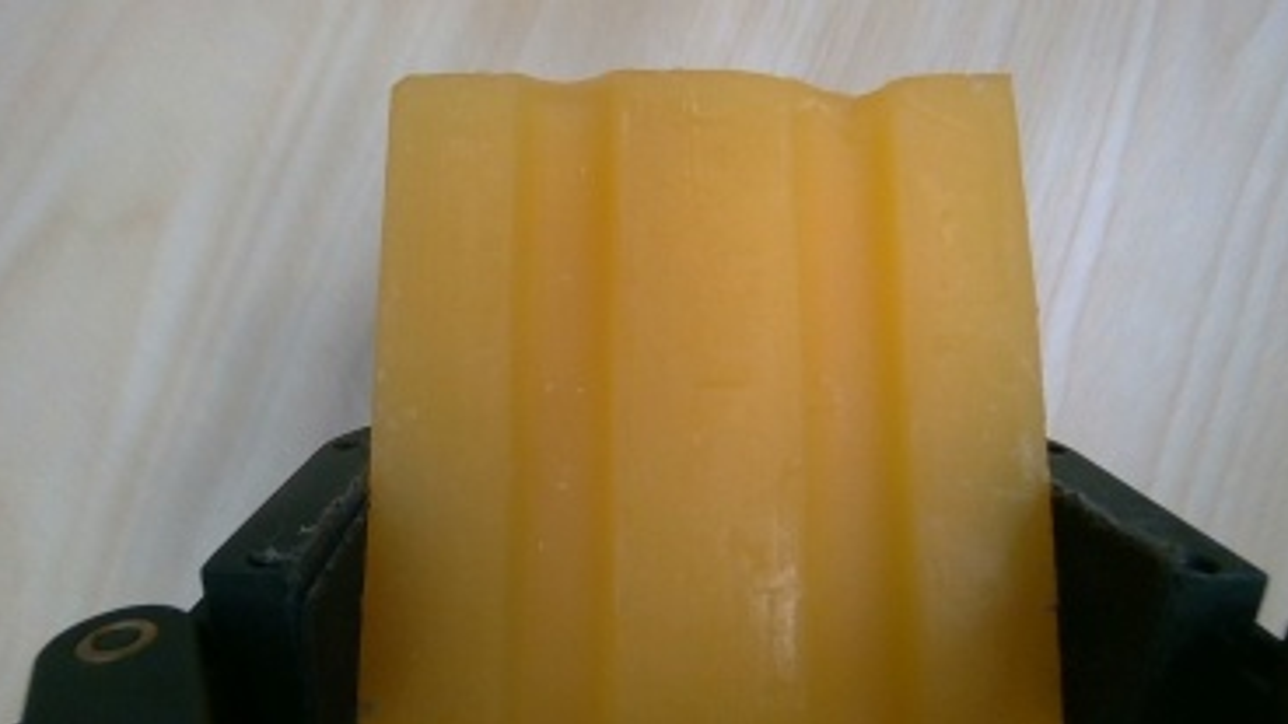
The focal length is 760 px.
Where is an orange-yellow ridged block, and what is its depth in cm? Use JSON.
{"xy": [701, 456], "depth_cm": 7.4}
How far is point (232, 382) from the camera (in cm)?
13.4
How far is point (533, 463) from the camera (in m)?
0.08
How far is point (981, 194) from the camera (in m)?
0.08
